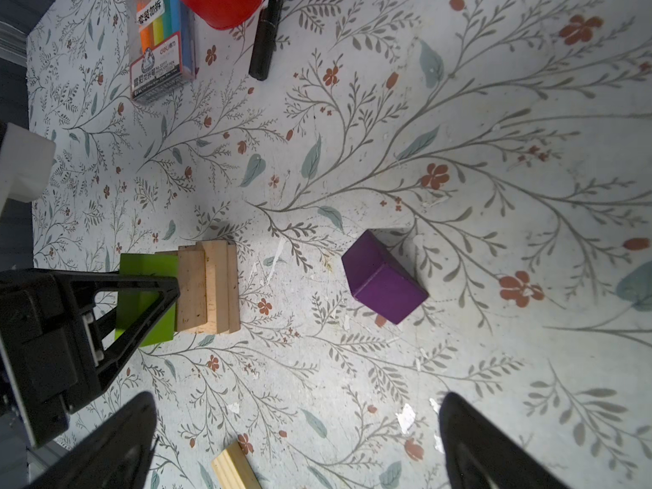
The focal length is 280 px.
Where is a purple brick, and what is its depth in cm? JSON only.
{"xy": [384, 279], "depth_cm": 17.1}
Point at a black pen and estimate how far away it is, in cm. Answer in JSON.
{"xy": [264, 41], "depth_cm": 23.3}
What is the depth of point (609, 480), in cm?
13.8
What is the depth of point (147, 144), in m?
0.342
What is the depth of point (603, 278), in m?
0.139
